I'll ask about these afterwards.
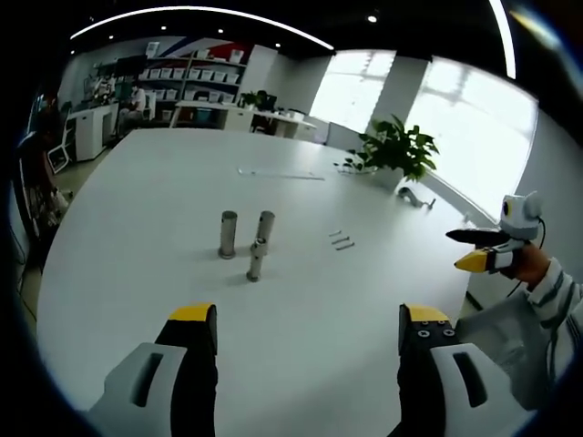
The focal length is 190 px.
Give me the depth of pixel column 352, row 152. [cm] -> Approx. 88.5cm.
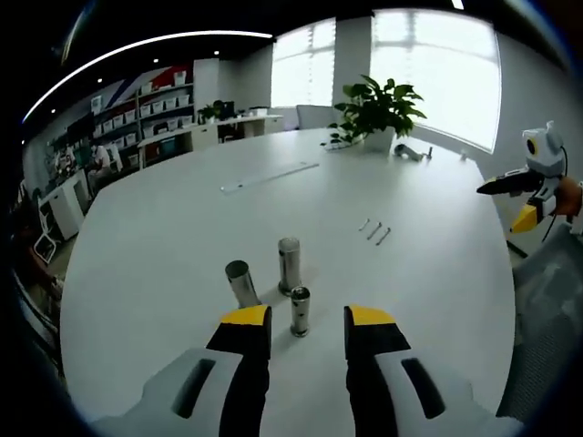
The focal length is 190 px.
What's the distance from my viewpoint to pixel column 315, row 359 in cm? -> Approx. 13.9cm.
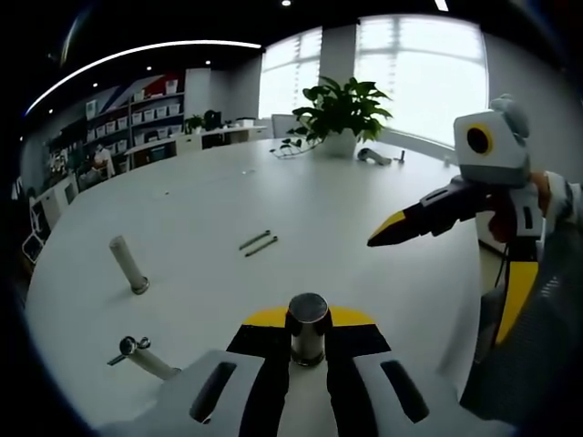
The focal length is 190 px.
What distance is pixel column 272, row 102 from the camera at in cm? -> Approx. 329.5cm.
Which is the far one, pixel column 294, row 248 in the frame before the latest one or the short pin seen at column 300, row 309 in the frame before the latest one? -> Pixel column 294, row 248 in the frame before the latest one.
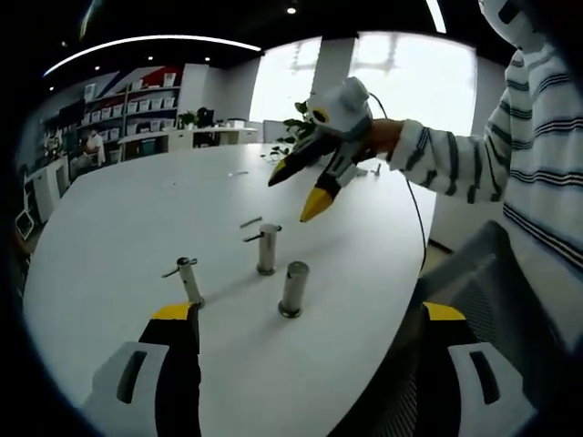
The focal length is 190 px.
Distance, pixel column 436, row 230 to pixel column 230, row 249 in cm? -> Approx. 242.4cm.
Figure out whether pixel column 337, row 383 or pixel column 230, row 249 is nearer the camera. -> Pixel column 337, row 383.
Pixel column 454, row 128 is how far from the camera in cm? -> Approx. 153.7cm.
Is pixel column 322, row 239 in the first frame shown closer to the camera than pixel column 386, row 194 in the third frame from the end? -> Yep.
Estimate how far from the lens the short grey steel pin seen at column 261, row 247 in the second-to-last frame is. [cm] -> Approx. 23.6cm.
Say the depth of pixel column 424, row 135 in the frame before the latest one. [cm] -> Approx. 174.8cm.
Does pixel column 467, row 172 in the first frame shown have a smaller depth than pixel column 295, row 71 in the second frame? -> Yep.
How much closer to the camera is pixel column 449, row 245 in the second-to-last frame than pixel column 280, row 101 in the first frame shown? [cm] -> 440.7cm.
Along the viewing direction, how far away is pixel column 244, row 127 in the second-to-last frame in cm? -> Approx. 294.0cm.
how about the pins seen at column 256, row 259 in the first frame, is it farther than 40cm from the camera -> Nope.
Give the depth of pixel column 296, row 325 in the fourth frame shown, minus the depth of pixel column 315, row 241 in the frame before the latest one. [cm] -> -7.0cm.
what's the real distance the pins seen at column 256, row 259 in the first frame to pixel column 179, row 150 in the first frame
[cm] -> Approx. 53.6cm.
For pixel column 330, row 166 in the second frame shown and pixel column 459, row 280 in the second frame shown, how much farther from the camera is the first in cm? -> Approx. 35.7cm.
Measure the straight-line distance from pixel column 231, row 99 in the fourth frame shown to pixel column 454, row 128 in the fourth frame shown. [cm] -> Approx. 478.8cm.
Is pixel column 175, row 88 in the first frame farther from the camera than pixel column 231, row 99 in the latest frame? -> Nope.
